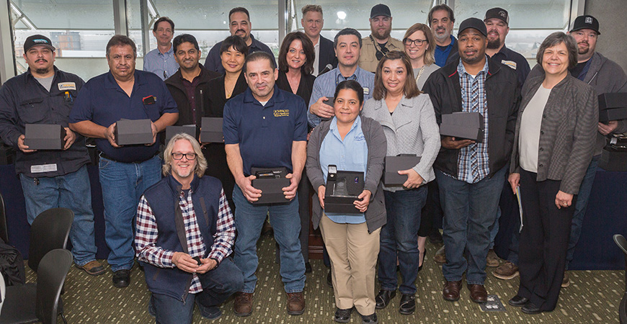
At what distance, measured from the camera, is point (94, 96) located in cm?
302

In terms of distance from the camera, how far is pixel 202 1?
20.0ft

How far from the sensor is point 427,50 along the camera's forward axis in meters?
3.16

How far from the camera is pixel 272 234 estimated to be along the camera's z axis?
407cm

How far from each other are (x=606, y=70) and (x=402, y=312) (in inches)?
85.0

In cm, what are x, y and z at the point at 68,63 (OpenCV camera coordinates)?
(-338, -136, 602)

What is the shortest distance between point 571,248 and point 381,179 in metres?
1.67

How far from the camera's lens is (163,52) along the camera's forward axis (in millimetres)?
4410

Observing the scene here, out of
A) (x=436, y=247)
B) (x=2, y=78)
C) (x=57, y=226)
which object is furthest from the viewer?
(x=2, y=78)

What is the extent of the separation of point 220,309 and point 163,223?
76 cm

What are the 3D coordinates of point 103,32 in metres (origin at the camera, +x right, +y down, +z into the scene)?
(-2.91, -1.80, 6.02)

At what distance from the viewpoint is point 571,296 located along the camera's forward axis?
2967 mm

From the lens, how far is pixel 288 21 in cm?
608

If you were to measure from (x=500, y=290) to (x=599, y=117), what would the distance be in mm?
1323

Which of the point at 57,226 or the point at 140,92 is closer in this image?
the point at 57,226

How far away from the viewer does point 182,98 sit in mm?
3424

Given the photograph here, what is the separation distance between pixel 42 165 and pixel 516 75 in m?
3.30

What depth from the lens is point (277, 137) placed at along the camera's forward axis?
259 centimetres

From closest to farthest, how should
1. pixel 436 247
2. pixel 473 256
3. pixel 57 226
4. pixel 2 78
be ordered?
pixel 57 226 → pixel 473 256 → pixel 436 247 → pixel 2 78

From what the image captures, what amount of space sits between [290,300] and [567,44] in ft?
7.38

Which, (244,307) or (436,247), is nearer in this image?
(244,307)

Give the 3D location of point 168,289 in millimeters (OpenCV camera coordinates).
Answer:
(-790, 696, 2365)

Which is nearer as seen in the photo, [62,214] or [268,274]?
[62,214]
